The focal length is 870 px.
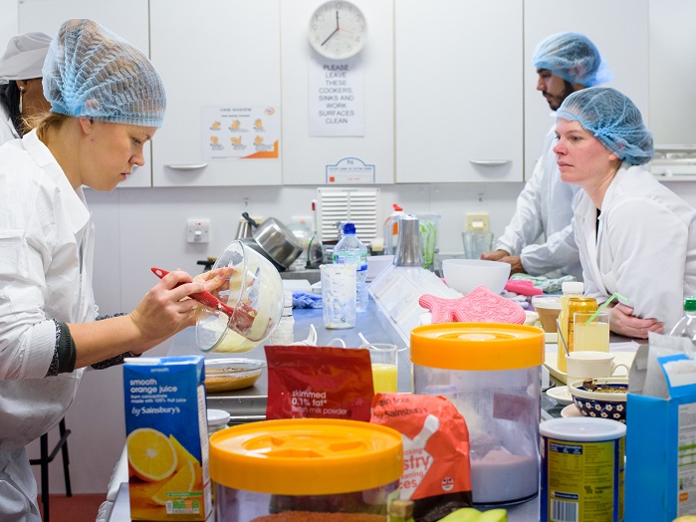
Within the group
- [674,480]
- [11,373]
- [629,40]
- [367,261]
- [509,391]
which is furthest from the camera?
[629,40]

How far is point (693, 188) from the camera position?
435cm

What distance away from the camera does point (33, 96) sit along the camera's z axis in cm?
261

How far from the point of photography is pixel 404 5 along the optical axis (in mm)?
4196

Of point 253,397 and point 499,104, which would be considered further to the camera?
point 499,104

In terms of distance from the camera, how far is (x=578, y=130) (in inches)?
112

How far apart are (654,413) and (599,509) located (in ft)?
0.44

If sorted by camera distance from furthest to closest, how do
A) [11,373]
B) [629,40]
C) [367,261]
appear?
[629,40] → [367,261] → [11,373]

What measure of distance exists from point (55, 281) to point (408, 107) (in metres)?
2.89

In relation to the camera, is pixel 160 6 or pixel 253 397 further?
pixel 160 6

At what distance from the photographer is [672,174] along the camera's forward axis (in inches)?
168

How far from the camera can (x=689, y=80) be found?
4.51 metres

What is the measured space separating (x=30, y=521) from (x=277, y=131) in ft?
8.94

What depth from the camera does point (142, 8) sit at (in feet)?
13.4

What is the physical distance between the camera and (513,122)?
14.0 ft

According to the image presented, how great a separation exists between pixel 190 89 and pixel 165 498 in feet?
10.9

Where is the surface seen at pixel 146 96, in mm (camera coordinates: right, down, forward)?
(-420, -344, 1802)

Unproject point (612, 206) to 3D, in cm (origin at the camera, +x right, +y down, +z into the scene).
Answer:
(80, -16, 265)

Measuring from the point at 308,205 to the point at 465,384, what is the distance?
10.8ft

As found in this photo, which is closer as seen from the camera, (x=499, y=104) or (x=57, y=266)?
(x=57, y=266)

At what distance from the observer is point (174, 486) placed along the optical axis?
3.47ft

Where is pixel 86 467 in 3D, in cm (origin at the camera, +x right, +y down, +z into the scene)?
(-130, 103, 429)

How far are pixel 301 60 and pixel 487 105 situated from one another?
935 millimetres
